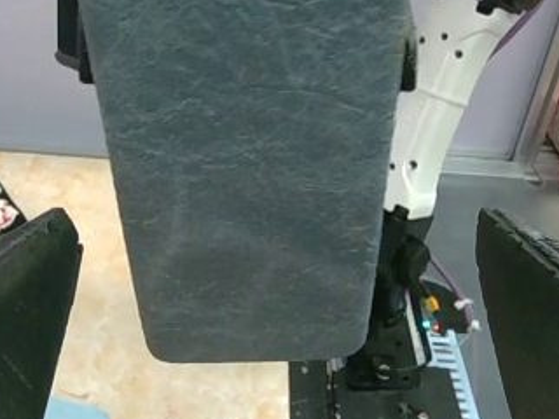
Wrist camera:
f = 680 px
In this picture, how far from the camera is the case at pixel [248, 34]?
around 0.137 meters

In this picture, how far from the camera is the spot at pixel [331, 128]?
around 0.154 meters

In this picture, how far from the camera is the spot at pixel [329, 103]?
around 0.149 meters

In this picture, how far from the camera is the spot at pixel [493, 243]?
around 0.140 meters

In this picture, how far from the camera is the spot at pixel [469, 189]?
around 0.906 meters

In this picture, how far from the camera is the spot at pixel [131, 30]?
around 0.136 meters

